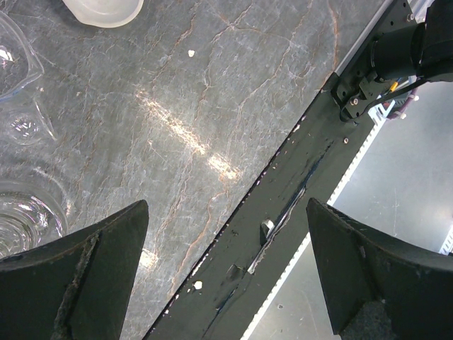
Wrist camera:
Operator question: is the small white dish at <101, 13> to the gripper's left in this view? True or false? True
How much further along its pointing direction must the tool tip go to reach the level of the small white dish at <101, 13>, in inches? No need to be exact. 6 in in the pointing direction.
